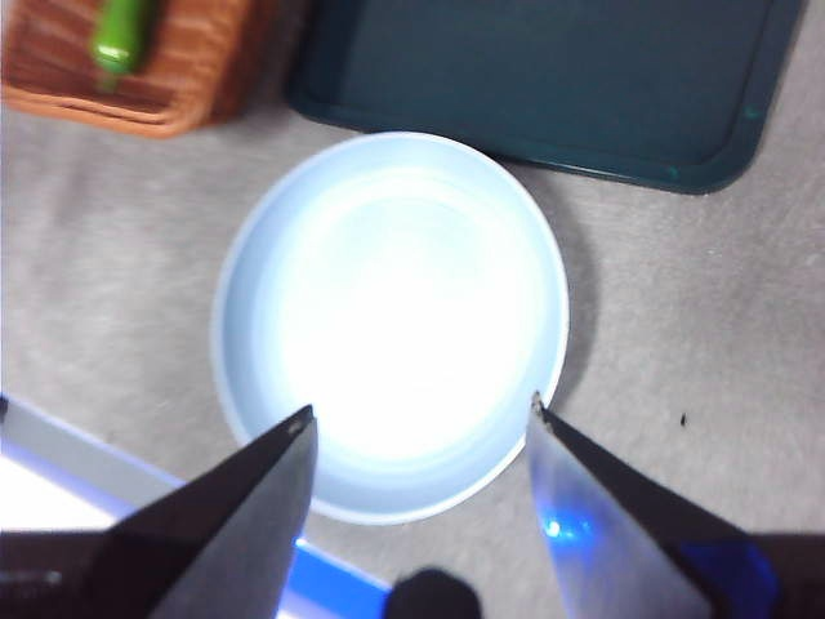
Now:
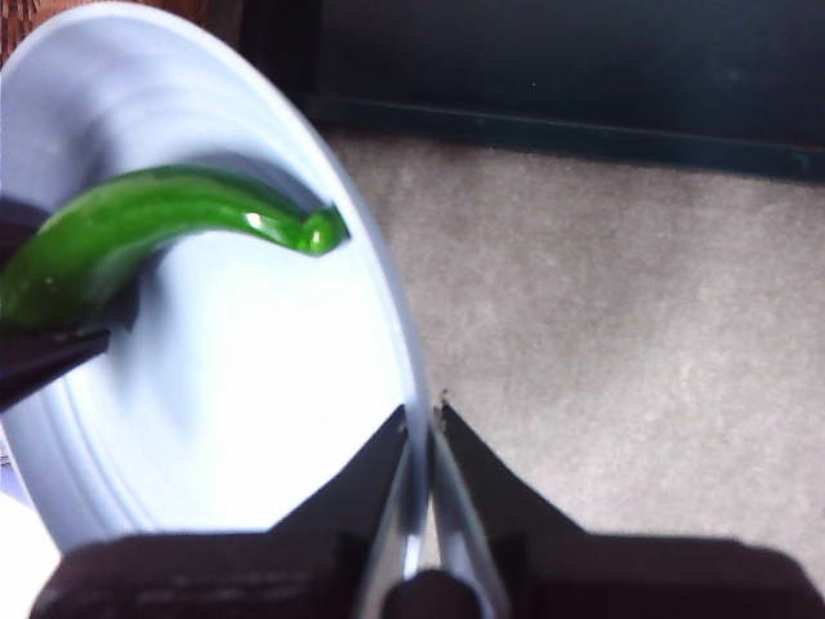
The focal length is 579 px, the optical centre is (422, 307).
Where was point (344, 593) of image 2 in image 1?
on the gripper
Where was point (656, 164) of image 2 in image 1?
[580, 171]
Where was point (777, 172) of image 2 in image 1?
[658, 180]
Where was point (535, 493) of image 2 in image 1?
on the gripper
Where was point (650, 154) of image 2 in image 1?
[577, 164]
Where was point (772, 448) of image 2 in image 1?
[647, 373]
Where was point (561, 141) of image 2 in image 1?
[517, 150]
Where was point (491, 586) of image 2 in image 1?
on the gripper
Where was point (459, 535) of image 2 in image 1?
on the gripper
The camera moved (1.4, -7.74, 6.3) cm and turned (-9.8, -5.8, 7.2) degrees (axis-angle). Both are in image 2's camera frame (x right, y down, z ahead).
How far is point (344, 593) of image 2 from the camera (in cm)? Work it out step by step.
Match in image 1: it moves with the camera, so can't triangulate
Depth: about 6.4 cm
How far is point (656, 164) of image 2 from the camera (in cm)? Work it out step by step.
Match in image 1: (580, 171)
Lens distortion: small
Without the rotation = (580, 171) rotated by (9.8, 5.8, -7.2) degrees = (630, 29)
Disparity in y = 29 - 164 = -135 px
Pixels from centre = 29 - 307 = -278 px
Depth = (focal length * move down - pixels from centre * move ahead) / disparity = (579 * (-7.74) - (-278) * 6.3) / (-135) = (-4481.46 - (-1751.4)) / (-135) = -2730.06 / (-135) = 20.2 cm
